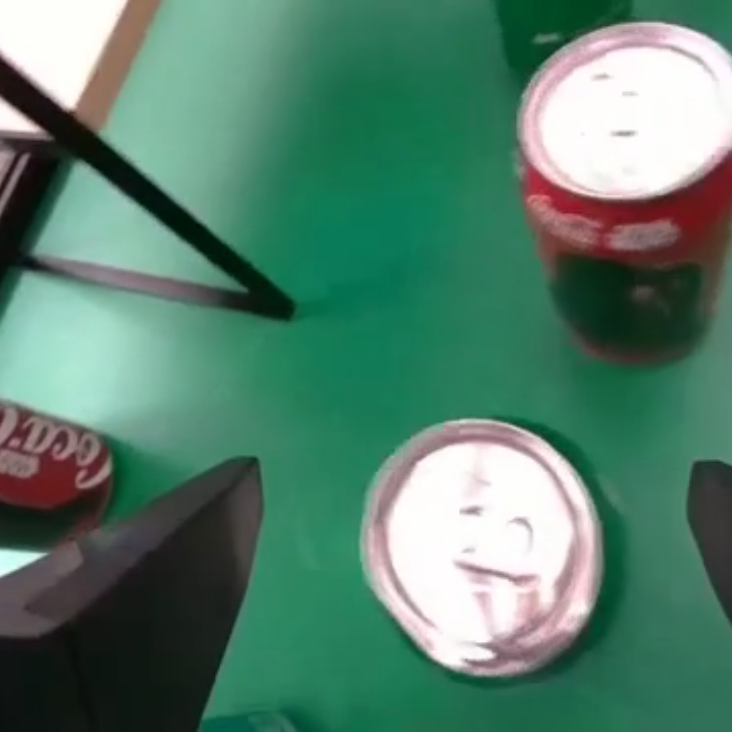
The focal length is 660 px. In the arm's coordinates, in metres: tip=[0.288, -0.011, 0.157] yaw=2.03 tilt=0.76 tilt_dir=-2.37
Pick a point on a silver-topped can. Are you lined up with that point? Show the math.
Silver-topped can: pixel (484, 539)
Spot straight below the gripper: (515, 522)
Gap right in the picture ≈ -0.007 m
Gap up in the picture ≈ -0.003 m
Picture right, in the arm's axes = (cos(yaw), sin(yaw)) = (cos(2.03), sin(2.03)) = (-0.443, 0.896)
Picture up, in the arm's axes = (-sin(yaw), cos(yaw)) = (-0.896, -0.443)
Move = gap right * picture right + gap up * picture up = -0.007 * (-0.443, 0.896) + (-0.003) * (-0.896, -0.443) = (0.006, -0.005) m
Goal = tip + move = (0.288, -0.011) + (0.006, -0.005) = (0.294, -0.016) m
Length of the move = sqrt(0.006^2 + (-0.005)^2) = 0.008 m
Lined up (within 0.02 m)? 0.008 < 0.02, so yes
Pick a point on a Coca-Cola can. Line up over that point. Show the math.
Coca-Cola can: pixel (635, 184)
Spot straight below the gripper: (515, 522)
Gap right in the picture ≈ 0.035 m
Gap up in the picture ≈ 0.081 m
Picture right, in the arm's axes = (cos(yaw), sin(yaw)) = (cos(2.03), sin(2.03)) = (-0.443, 0.896)
Picture up, in the arm's axes = (-sin(yaw), cos(yaw)) = (-0.896, -0.443)
Move = gap right * picture right + gap up * picture up = 0.035 * (-0.443, 0.896) + 0.081 * (-0.896, -0.443) = (-0.088, -0.005) m
Goal = tip + move = (0.288, -0.011) + (-0.088, -0.005) = (0.200, -0.016) m
Length of the move = sqrt((-0.088)^2 + (-0.005)^2) = 0.088 m
Lined up to begin with (within 0.02 m)? 0.088 >= 0.02, so no
